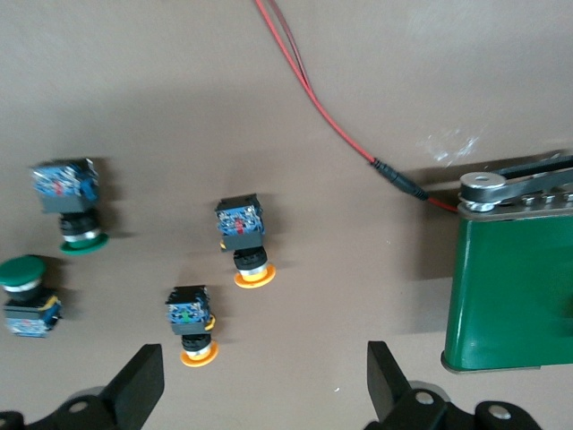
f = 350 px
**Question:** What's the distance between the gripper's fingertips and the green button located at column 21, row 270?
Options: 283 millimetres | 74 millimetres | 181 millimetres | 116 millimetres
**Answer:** 283 millimetres

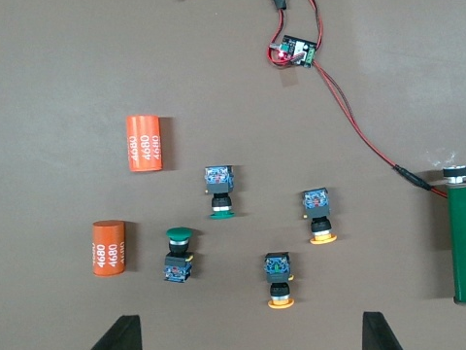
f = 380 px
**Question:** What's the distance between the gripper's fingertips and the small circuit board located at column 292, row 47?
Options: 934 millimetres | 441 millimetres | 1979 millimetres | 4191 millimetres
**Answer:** 441 millimetres

